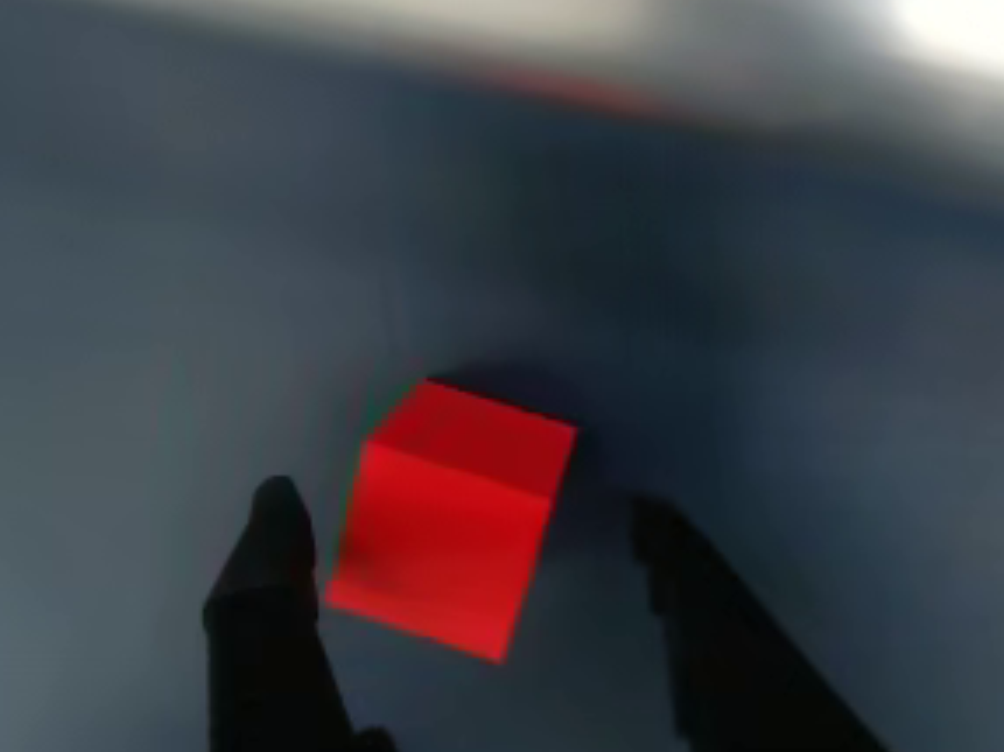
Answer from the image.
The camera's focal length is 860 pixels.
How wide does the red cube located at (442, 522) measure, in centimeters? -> Around 2.9 centimeters across.
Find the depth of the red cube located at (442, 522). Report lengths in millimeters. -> Maybe 126 millimeters.
